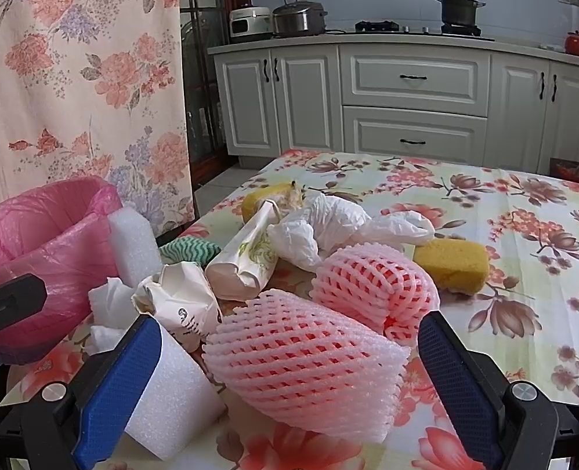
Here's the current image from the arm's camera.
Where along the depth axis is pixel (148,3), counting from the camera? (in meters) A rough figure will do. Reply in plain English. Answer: Relative to the camera, pixel (148,3) sits at a depth of 0.60 metres.
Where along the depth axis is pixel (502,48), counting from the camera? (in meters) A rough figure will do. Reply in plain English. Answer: Relative to the camera, pixel (502,48) sits at a depth of 1.21 metres.
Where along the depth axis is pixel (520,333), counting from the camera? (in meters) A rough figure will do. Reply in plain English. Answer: Relative to the camera, pixel (520,333) sits at a depth of 0.23 metres.
